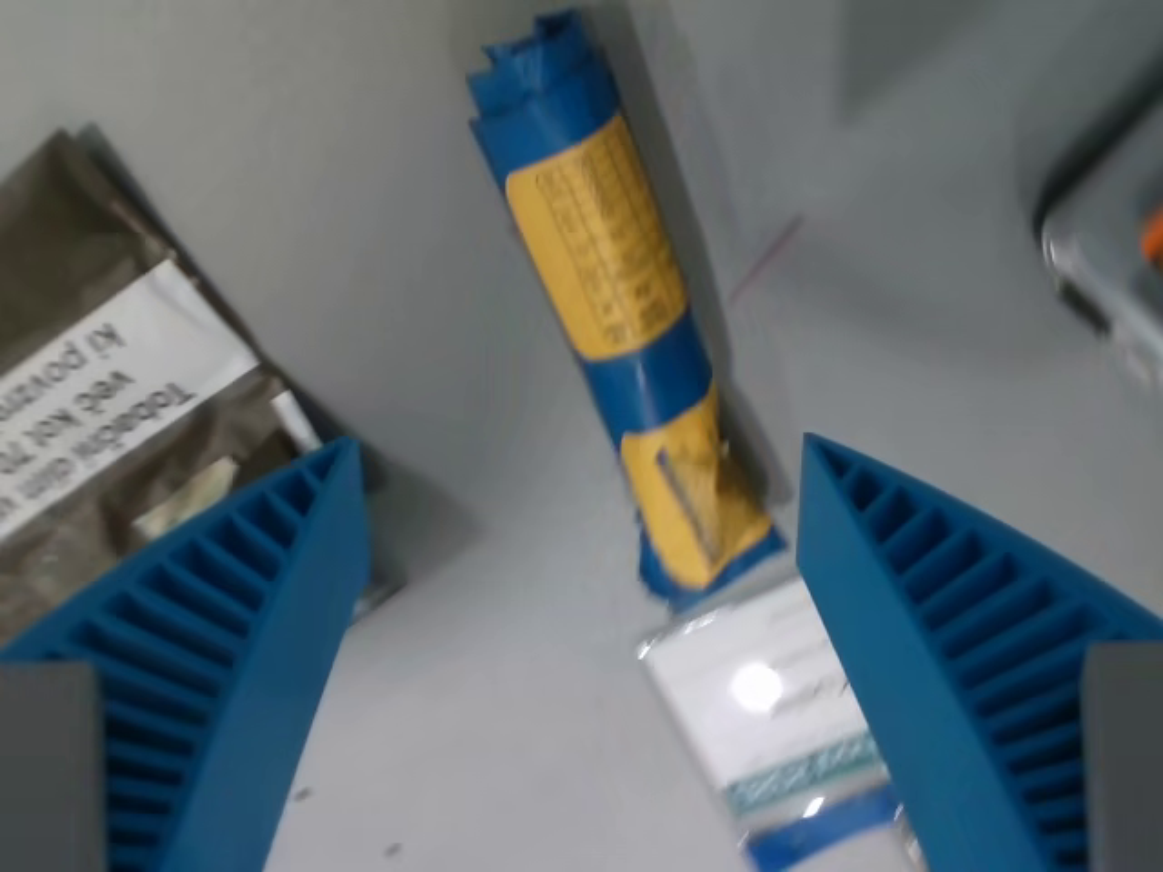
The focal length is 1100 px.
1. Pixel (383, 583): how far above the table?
28 millimeters.
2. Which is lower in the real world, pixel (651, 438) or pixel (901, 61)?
Pixel (901, 61).
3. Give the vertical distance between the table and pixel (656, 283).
31 millimeters.
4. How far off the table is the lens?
289 millimeters.
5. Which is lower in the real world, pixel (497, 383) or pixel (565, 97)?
Pixel (497, 383).
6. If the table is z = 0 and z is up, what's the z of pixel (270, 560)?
179 millimeters.
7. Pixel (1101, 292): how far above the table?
22 millimeters.
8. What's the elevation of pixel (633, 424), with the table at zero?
31 millimeters.
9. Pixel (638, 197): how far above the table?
29 millimeters.
